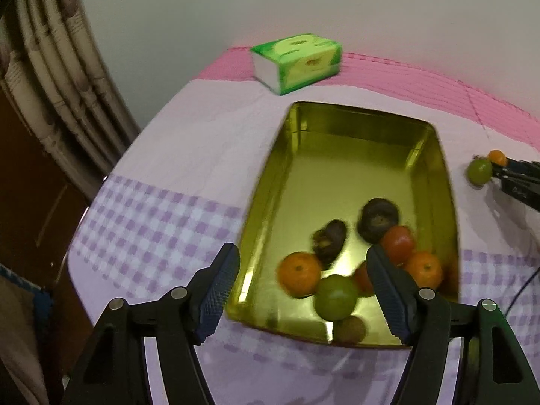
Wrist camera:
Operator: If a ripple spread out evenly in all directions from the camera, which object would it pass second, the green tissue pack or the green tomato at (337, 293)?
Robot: the green tissue pack
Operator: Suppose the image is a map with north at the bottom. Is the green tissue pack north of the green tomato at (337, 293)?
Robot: no
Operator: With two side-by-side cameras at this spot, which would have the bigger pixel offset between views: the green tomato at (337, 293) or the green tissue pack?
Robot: the green tomato
